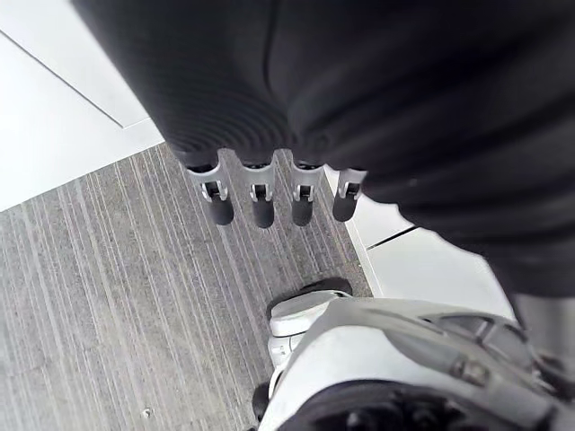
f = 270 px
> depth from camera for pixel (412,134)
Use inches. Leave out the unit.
2.4
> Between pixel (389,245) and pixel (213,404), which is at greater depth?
pixel (213,404)
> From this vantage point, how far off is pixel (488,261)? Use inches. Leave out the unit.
2.9
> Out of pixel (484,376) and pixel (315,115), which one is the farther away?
pixel (484,376)
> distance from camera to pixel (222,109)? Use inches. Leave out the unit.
2.9
